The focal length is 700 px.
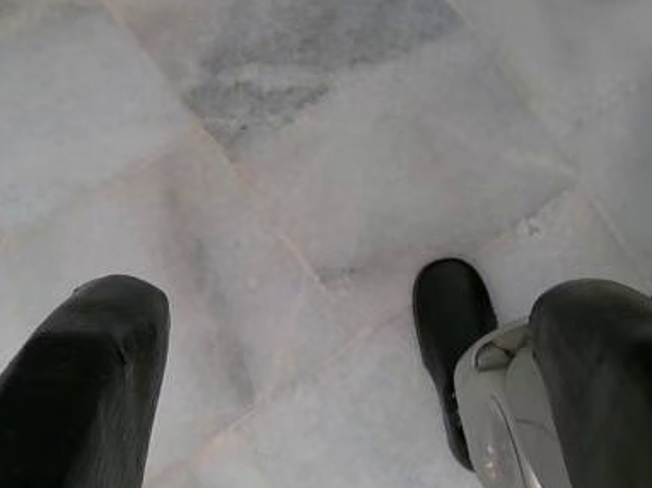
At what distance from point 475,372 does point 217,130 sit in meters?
0.393

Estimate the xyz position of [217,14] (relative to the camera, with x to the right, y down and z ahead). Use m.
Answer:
(-0.101, -0.213, 0.644)

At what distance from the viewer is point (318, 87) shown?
0.638 m

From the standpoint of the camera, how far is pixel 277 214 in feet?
2.113

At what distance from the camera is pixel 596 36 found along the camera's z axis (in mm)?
620

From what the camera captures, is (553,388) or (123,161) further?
(123,161)

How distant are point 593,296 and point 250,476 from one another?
610mm

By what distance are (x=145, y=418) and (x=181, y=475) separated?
0.623 m

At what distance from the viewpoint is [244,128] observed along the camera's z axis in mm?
645

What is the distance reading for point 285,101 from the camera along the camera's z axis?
641mm

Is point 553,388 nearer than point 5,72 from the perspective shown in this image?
Yes

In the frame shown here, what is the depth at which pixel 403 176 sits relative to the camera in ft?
2.079

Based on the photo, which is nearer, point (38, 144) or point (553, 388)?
point (553, 388)

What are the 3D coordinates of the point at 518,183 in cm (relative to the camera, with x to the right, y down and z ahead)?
(17.2, -5.4, 62.7)

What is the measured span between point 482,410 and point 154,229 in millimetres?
416

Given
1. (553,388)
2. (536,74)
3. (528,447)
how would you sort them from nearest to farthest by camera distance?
(553,388)
(528,447)
(536,74)

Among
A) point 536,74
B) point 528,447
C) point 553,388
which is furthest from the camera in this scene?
point 536,74

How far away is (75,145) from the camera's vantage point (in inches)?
26.05

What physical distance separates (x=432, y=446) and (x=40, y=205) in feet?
1.446

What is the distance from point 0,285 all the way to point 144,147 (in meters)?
0.201

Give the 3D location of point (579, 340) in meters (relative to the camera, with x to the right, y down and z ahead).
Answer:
(0.032, 0.012, 0.088)

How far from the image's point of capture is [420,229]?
634mm

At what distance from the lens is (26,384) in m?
0.067
